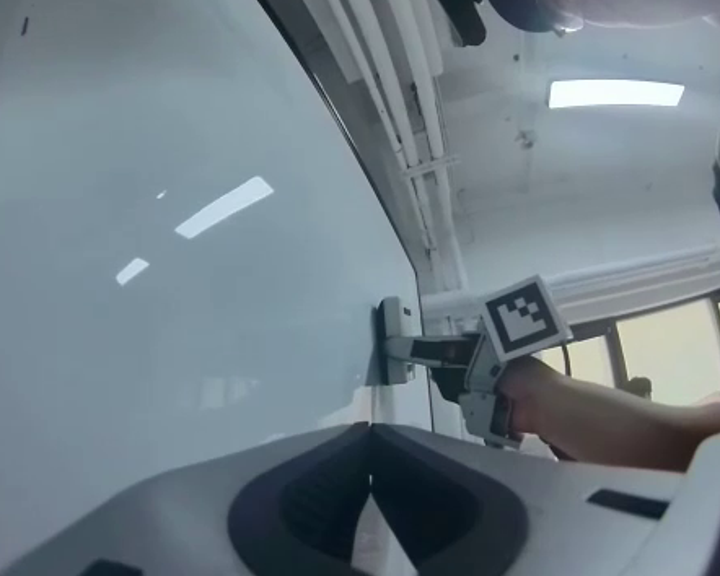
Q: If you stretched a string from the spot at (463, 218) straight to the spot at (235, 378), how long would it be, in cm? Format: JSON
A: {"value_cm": 296.9}
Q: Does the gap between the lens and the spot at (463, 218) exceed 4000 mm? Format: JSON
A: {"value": false}
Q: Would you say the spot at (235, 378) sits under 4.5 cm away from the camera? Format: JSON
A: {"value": false}
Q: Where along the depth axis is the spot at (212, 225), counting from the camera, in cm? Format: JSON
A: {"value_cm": 11.6}
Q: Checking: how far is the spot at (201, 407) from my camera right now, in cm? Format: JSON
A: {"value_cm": 8.9}
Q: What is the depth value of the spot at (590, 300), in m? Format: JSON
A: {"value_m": 1.989}
